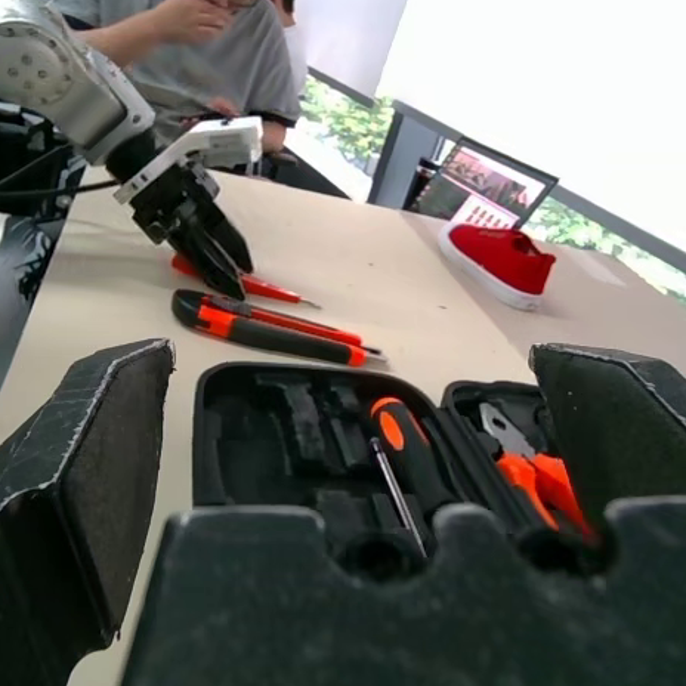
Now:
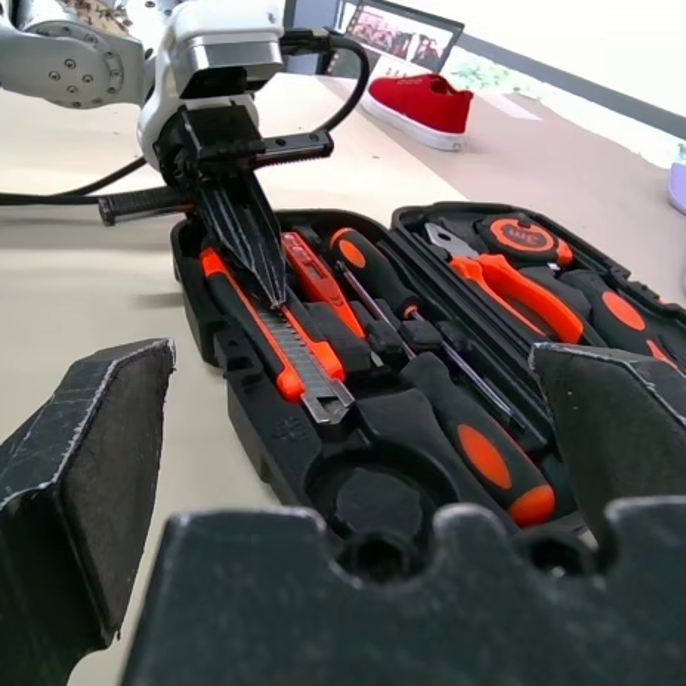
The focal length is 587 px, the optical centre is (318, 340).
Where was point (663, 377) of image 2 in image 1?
on the gripper
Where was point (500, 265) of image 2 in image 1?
[557, 472]
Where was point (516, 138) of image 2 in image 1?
[598, 302]
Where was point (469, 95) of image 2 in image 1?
[551, 258]
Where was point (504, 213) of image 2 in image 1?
hidden
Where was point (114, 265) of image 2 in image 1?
hidden
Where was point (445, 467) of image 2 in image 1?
out of view
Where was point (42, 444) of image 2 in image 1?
on the gripper
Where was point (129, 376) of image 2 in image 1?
on the gripper
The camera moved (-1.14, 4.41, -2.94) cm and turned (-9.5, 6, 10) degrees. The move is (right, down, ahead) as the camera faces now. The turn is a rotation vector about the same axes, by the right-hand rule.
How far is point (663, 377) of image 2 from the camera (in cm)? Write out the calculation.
Same point in image 1: it moves with the camera, so can't triangulate
Estimated depth ≈ 7.3 cm
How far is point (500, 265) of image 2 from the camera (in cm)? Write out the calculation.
Same point in image 1: (557, 472)
Lens distortion: small
Corrected for the turn = (557, 472) rotated by (9.5, -6, -10) degrees = (495, 334)
Parallax in y = 334 − 265 = 69 px
Pixels from centre = 334 − 340 = -6 px
Depth = (focal length × move down − pixels from centre × move ahead) / parallax = (587 × 4.41 − (-6) × (-2.94)) / 69 = (2588.67 − 17.64) / 69 = 2571.03 / 69 = 37.3 cm
